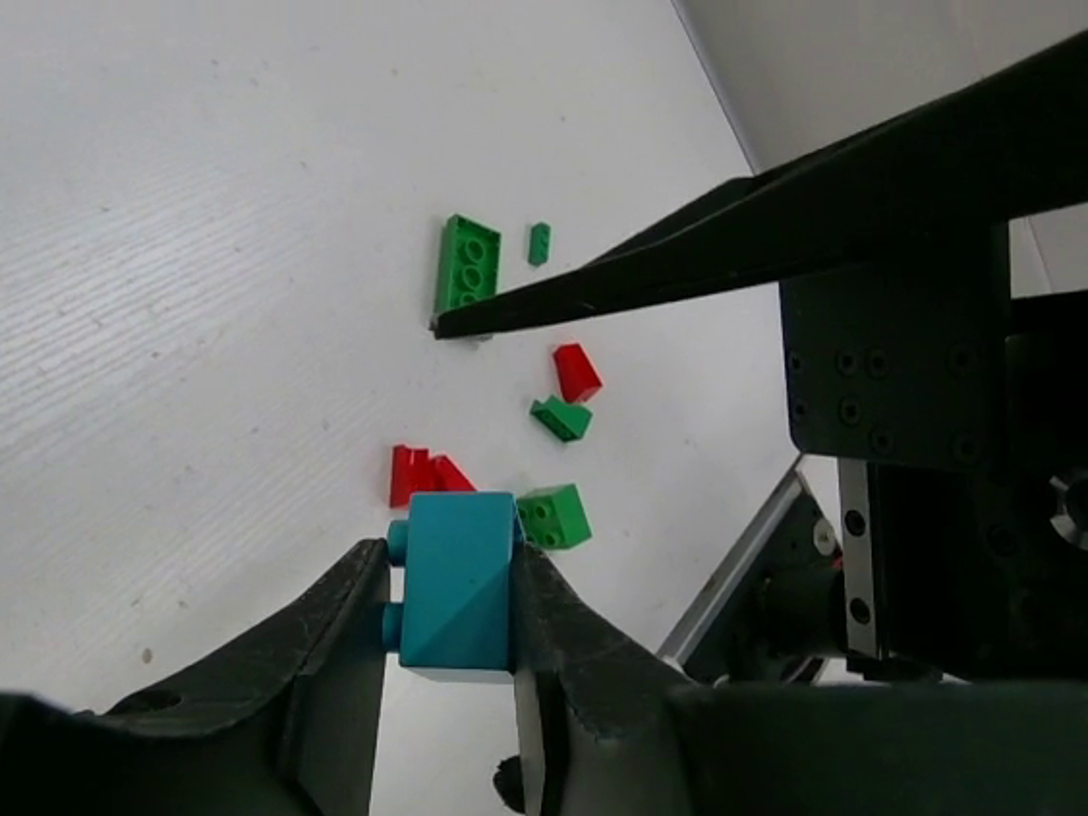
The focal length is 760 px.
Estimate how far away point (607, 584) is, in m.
0.462
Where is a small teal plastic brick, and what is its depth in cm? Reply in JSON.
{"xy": [455, 540], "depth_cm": 13.6}
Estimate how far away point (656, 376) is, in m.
0.508
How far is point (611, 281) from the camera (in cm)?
12.0
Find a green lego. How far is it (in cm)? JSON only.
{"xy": [553, 513], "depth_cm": 40.7}
